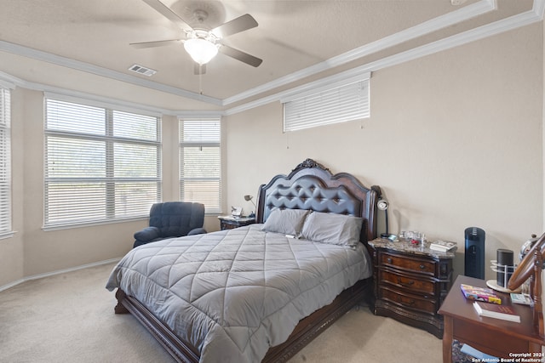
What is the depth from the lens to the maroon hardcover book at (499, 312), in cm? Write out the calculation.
Edge pixels: (473, 307), (519, 315)
Physical size across the line of sight ~ 25.1 cm
Apparent size = sqrt((519 - 473)**2 + (315 - 307)**2) = 47 px
Focal length ~ 250 px
Distance from the camera = focal length * physical size / apparent size = 250 * 25.1 / 47 = 133.5 cm
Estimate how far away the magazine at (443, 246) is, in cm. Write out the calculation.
Edge pixels: (429, 244), (456, 248)
Physical size across the line of sight ~ 26.3 cm
Apparent size = sqrt((456 - 429)**2 + (248 - 244)**2) = 27 px
Distance from the camera = focal length * physical size / apparent size = 250 * 26.3 / 27 = 243.5 cm
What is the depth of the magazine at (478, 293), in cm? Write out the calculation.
Edge pixels: (461, 290), (500, 298)
Physical size across the line of sight ~ 25.0 cm
Apparent size = sqrt((500 - 461)**2 + (298 - 290)**2) = 40 px
Distance from the camera = focal length * physical size / apparent size = 250 * 25.0 / 40 = 156.2 cm
